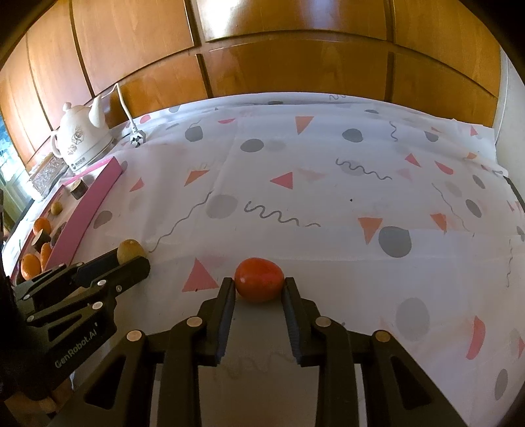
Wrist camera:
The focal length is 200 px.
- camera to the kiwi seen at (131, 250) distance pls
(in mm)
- about 139 millimeters
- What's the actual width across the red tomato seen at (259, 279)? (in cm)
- about 3 centimeters
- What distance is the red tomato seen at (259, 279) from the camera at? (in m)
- about 0.11 meters
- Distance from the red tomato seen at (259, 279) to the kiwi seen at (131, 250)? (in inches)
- about 4 inches
